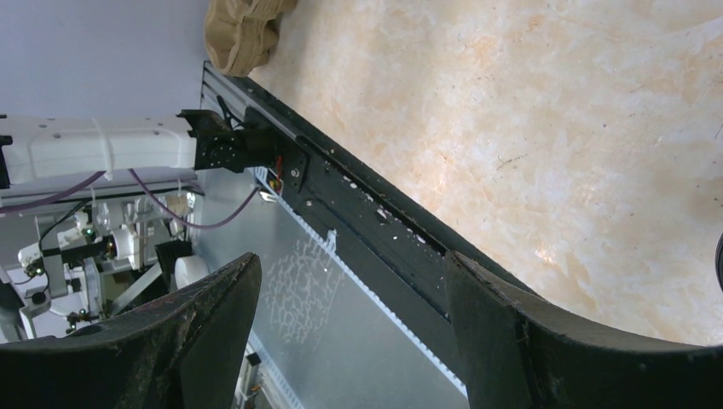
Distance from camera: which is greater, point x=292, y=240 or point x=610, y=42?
Point x=292, y=240

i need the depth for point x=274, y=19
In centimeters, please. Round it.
~58 centimeters

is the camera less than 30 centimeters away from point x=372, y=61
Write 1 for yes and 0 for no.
0

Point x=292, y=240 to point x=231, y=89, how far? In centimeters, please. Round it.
~33 centimeters

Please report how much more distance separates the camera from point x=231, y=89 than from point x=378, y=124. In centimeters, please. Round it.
~26 centimeters

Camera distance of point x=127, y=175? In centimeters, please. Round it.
~81 centimeters

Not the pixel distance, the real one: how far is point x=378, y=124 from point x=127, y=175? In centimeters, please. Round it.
~65 centimeters

